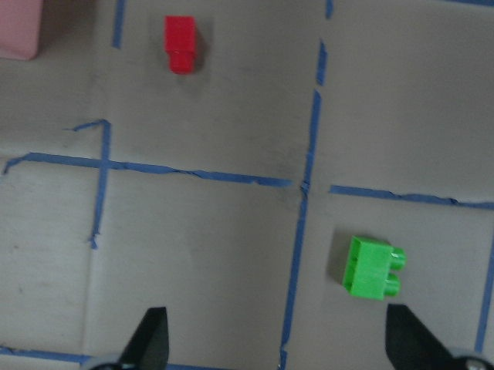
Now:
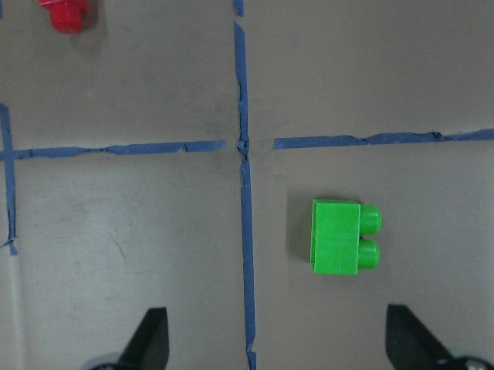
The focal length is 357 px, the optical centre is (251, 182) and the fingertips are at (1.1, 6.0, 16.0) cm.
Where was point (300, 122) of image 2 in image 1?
[353, 175]
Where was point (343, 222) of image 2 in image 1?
[378, 258]
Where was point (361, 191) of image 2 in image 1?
[391, 235]
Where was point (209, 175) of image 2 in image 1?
[274, 206]
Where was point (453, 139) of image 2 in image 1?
[464, 205]
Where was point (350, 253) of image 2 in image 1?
[379, 282]
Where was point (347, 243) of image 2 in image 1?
[378, 275]
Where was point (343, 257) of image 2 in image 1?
[374, 285]
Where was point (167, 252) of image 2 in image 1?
[228, 263]
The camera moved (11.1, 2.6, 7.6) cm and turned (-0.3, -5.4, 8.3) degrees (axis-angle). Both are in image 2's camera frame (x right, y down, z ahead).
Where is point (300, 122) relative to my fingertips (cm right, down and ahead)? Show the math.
In image 1: (353, 175)
Lens distortion: small
Without the rotation = (353, 175) rotated by (0.3, 5.4, -8.3) degrees = (388, 155)
Shift in x = 388 - 300 = 88 px
Pixels from centre = 388 - 251 = 137 px
Depth = (focal length * move right - pixels from centre * move ahead) / shift = (357 * 11.1 - 137 * 7.6) / 88 = (3962.7 - 1041.2) / 88 = 2921.5 / 88 = 33.2 cm
Right of the camera = (x - centre x) * depth / focal length = (300 - 251) * 33.2 / 357 = 4.6 cm
Down from the camera = (y - centre y) * depth / focal length = (122 - 182) * 33.2 / 357 = -5.6 cm
From the fingertips = (right, down, depth) - fingertips = (4.6, -5.6, 33.2) - (1.1, 6.0, 16.0) = (3.5, -11.6, 17.2) cm
Between the fingers? no
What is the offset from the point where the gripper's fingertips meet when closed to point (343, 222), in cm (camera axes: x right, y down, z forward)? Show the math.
In image 1: (378, 258)
Lens distortion: small
Without the rotation = (378, 258) rotated by (0.3, 5.4, -8.3) degrees = (427, 237)
Shift in x = 427 - 343 = 84 px
Pixels from centre = 427 - 251 = 176 px
Depth = (focal length * move right - pixels from centre * move ahead) / shift = (357 * 11.1 - 176 * 7.6) / 84 = (3962.7 - 1337.6) / 84 = 2625.1 / 84 = 31.3 cm
Right of the camera = (x - centre x) * depth / focal length = (343 - 251) * 31.3 / 357 = 8.1 cm
Down from the camera = (y - centre y) * depth / focal length = (222 - 182) * 31.3 / 357 = 3.5 cm
From the fingertips = (right, down, depth) - fingertips = (8.1, 3.5, 31.3) - (1.1, 6.0, 16.0) = (7.0, -2.5, 15.3) cm
Between the fingers? no
